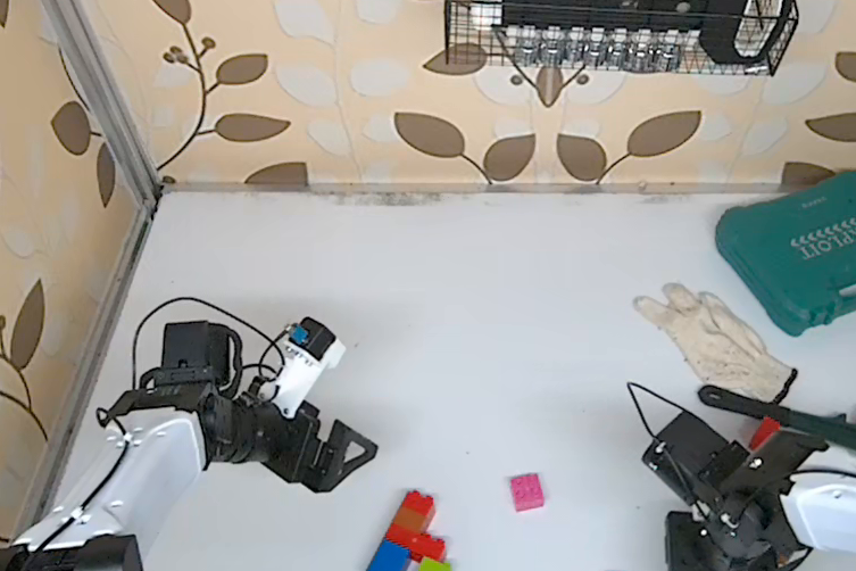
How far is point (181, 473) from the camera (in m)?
0.602
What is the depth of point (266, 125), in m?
1.182
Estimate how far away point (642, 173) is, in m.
1.241
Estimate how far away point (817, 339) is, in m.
1.061
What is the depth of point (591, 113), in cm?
115.2
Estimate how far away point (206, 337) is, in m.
0.739
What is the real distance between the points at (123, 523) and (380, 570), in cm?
41.6
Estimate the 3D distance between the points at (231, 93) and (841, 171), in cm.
86.7
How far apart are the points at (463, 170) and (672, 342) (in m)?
0.408
